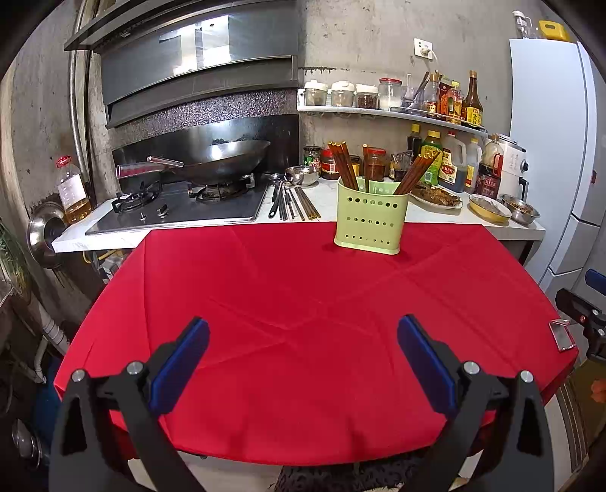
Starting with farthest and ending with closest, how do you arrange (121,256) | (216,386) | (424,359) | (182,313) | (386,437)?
(121,256) > (182,313) > (216,386) > (386,437) > (424,359)

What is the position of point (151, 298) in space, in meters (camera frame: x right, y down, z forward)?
(-0.281, 0.080, 0.365)

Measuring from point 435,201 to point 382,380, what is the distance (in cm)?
62.3

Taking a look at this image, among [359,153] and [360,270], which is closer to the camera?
[360,270]

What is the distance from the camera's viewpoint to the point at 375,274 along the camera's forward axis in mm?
414

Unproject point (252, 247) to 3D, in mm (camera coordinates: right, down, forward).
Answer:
(-106, -16, 492)

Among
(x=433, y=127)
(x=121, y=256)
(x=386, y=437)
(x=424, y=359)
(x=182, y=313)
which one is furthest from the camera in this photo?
(x=121, y=256)

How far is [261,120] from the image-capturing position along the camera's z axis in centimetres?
80.1

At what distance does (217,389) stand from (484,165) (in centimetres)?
108.6

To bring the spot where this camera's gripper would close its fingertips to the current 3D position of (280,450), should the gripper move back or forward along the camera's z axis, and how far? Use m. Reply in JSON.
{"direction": "forward", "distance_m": 0.052}

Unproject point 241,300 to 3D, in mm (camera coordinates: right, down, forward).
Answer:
(-99, 75, 369)

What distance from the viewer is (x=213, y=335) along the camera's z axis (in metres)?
0.31

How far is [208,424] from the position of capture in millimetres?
201

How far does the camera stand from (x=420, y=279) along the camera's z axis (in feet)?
1.30

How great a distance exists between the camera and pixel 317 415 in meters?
0.22

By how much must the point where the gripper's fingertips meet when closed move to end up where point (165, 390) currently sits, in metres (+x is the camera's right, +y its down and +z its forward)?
(-0.049, 0.013, -0.068)

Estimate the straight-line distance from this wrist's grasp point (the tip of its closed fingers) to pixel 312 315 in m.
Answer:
0.22

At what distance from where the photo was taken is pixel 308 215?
618mm

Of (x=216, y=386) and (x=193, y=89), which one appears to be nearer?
(x=216, y=386)

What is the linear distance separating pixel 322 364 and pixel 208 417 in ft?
0.52

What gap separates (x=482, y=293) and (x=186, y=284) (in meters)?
0.57

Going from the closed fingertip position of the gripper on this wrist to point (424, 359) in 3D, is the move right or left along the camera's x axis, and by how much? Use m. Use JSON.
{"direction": "right", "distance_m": 0.050}

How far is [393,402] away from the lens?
0.22 meters

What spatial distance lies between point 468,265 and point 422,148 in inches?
24.64

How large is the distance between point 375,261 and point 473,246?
295 millimetres

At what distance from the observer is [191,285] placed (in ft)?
1.30

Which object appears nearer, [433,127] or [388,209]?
[388,209]
